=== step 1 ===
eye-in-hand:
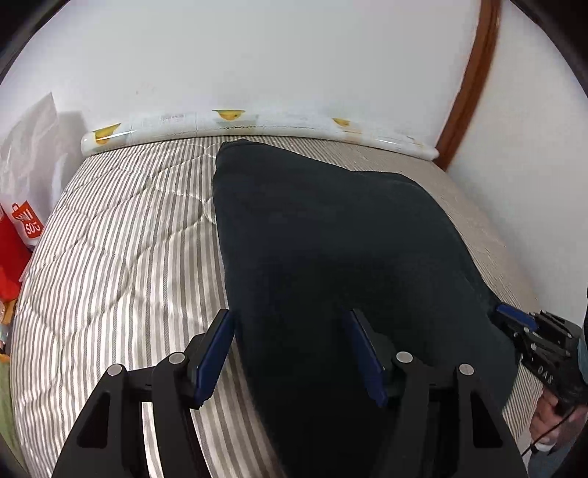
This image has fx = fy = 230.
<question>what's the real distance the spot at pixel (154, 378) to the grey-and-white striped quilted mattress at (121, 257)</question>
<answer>166 mm</answer>
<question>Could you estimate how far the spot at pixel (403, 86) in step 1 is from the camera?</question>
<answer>420 mm</answer>
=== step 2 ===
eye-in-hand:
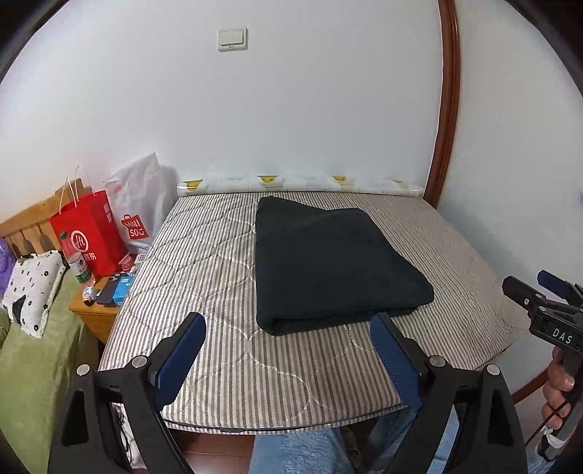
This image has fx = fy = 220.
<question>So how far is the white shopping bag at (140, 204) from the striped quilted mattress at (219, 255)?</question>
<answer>372 mm</answer>
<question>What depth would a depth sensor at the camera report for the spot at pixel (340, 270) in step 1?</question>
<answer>131 mm</answer>
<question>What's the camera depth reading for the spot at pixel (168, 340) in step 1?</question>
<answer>138 mm</answer>
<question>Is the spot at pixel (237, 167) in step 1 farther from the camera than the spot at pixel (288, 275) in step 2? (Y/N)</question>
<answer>N</answer>
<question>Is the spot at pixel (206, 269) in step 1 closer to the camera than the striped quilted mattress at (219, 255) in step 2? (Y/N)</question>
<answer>Y</answer>
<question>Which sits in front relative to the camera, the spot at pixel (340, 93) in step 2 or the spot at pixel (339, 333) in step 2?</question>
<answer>the spot at pixel (339, 333) in step 2</answer>
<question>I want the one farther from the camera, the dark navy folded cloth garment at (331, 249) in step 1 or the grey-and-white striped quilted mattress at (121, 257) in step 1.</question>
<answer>the grey-and-white striped quilted mattress</answer>
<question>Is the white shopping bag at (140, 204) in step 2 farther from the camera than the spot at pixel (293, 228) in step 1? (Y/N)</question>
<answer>Y</answer>
